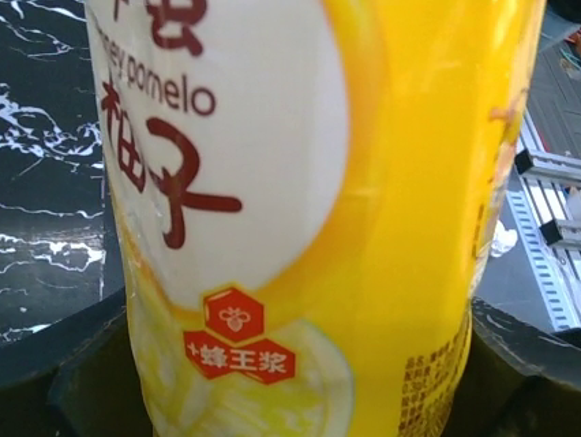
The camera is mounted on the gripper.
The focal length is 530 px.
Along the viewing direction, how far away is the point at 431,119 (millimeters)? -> 60 millimeters
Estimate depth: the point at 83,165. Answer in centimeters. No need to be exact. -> 46 centimeters
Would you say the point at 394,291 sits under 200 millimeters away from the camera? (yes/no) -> yes
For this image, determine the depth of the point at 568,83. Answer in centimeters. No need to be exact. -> 286 centimeters
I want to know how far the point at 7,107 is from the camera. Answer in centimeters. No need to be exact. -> 46 centimeters
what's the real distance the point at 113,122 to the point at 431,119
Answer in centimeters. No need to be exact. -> 4 centimeters
